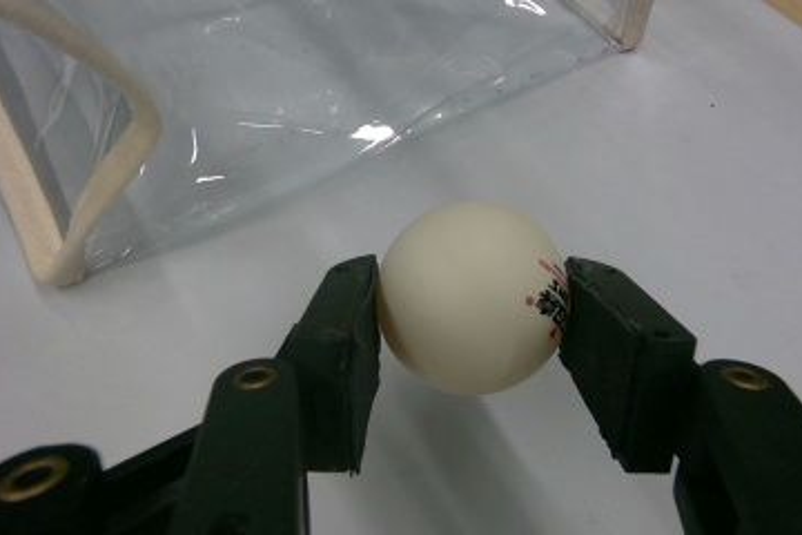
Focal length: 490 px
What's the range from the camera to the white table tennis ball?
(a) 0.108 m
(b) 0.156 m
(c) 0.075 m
c
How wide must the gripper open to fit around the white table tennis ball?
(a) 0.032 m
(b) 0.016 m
a
